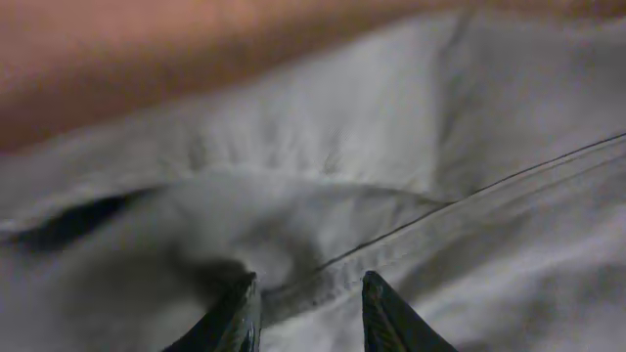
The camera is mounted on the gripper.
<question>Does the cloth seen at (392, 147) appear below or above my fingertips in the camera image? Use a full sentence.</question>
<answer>The cloth seen at (392, 147) appears above the fingertips in the camera image.</answer>
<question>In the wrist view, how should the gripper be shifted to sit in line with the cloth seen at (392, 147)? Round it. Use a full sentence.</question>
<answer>Aiming the tool tip at the cloth seen at (392, 147) without moving forward requires 0.04 m right and 0.02 m up.</answer>
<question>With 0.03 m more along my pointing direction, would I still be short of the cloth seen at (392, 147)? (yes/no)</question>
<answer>yes</answer>
